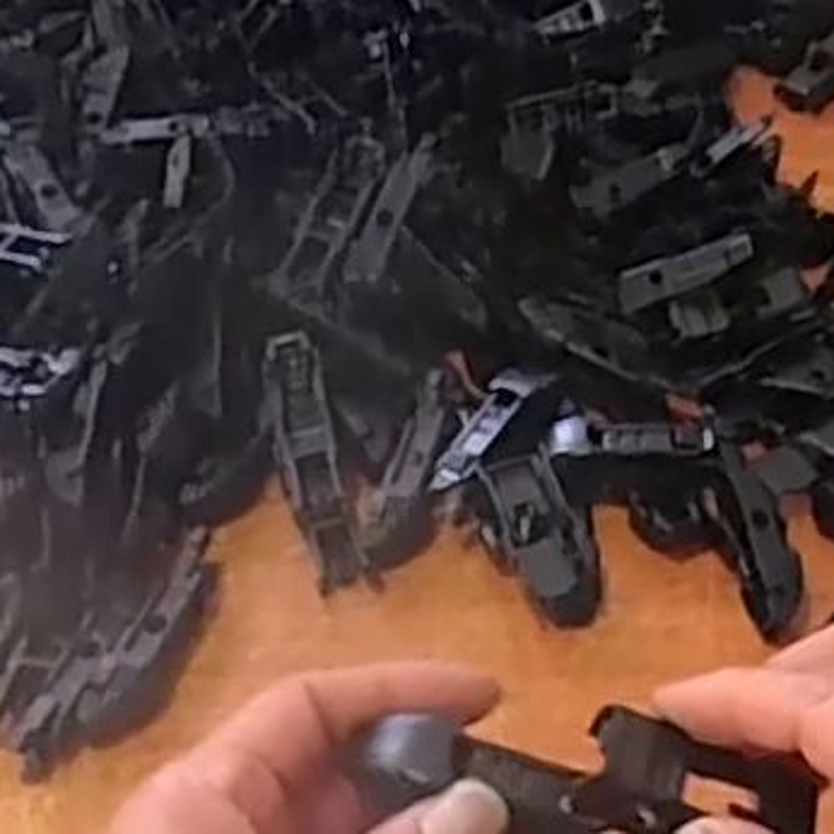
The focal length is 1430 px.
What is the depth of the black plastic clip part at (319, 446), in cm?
48.7
